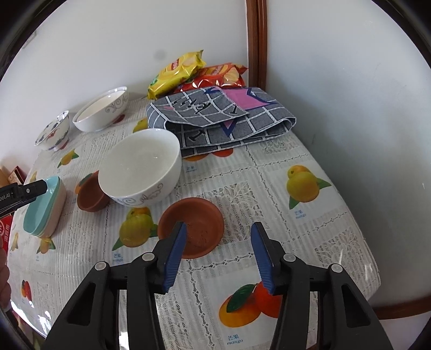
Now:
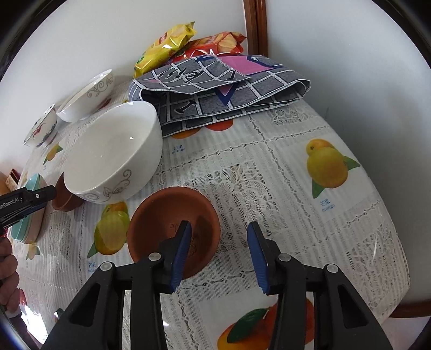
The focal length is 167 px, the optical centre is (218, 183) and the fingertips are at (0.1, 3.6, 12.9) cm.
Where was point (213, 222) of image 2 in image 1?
[218, 223]
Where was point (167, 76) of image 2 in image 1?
[180, 104]
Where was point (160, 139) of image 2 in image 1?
[181, 162]
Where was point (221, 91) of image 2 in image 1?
[225, 124]
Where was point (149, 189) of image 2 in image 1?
[168, 199]
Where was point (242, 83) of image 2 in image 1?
[241, 117]
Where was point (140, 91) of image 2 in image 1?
[164, 122]
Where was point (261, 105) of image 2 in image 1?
[256, 138]
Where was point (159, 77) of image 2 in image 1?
[173, 104]
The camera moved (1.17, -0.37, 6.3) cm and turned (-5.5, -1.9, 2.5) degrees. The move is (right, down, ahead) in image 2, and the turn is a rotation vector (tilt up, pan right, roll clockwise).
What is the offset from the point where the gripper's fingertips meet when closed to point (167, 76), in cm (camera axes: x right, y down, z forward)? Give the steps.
Same point in image 1: (180, 104)
Lens distortion: too large to triangulate
Estimated depth ≈ 23.2 cm
Right of the camera ≈ -8.9 cm
Down from the camera ≈ -18.4 cm
Offset = (right, down, depth) - fingertips = (-8.9, -18.4, 23.2) - (0.1, 3.6, 12.9) = (-9.0, -22.0, 10.3) cm
Is that point where the fingertips would close? no
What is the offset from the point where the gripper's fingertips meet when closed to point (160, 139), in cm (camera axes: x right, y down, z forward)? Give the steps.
Same point in image 1: (181, 162)
Lens distortion: too large to triangulate
Estimated depth ≈ 14.5 cm
Right of the camera ≈ -5.4 cm
Down from the camera ≈ -4.1 cm
Offset = (right, down, depth) - fingertips = (-5.4, -4.1, 14.5) - (0.1, 3.6, 12.9) = (-5.5, -7.7, 1.6) cm
Is that point where the fingertips would close? no
